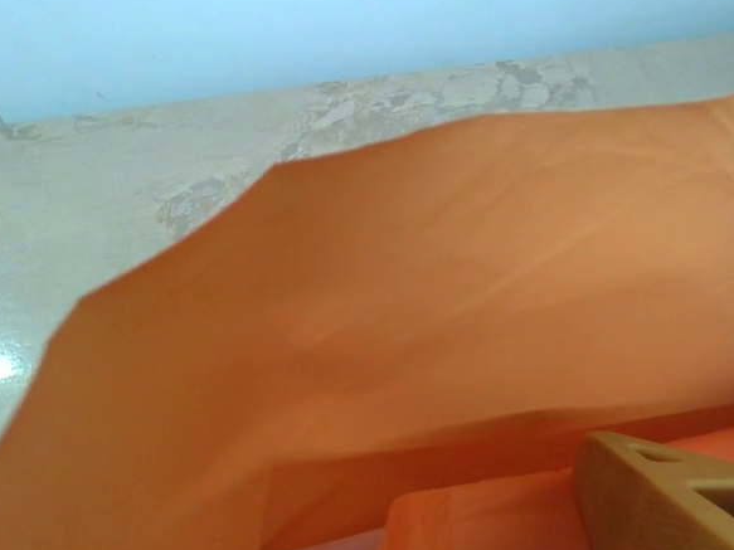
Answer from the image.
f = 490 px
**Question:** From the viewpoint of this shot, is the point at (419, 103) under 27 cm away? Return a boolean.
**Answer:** false

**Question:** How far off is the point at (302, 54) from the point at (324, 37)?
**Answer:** ~0.027 m

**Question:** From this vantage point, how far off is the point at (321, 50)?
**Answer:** ~0.484 m

